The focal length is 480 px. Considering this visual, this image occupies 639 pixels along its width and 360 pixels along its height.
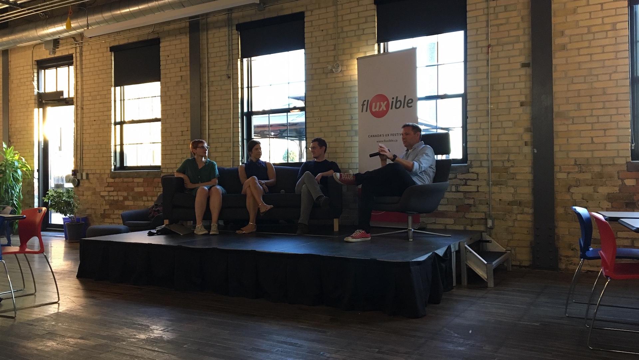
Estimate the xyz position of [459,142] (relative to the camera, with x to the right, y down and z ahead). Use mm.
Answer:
(1632, -438, 5664)

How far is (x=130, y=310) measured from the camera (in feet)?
12.0

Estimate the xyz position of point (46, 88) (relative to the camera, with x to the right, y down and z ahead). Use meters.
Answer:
(-5.18, -1.73, 9.20)

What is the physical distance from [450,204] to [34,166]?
25.6ft

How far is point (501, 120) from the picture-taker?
5.29m

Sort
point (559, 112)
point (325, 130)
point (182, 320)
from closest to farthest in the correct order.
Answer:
point (182, 320), point (559, 112), point (325, 130)

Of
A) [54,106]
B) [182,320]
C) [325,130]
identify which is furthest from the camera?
[54,106]

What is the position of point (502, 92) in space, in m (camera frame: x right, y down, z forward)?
(2.00, -0.96, 5.28)

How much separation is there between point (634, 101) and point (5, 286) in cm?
628

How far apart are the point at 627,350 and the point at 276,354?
74.7 inches

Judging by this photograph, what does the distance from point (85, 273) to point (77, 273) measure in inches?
7.4

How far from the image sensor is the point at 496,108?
5312 mm

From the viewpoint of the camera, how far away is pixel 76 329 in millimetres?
3182

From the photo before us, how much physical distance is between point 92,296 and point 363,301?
2322 millimetres

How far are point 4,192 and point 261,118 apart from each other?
5.12 meters

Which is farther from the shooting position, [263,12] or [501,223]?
[263,12]

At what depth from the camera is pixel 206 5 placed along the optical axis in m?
6.39

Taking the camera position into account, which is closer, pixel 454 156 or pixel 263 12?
pixel 454 156

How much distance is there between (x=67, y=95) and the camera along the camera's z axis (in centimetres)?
893

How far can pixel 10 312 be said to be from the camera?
3.60m

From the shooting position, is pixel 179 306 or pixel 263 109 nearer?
pixel 179 306

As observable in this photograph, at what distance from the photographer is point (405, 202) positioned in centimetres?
455

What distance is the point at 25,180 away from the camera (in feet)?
30.3
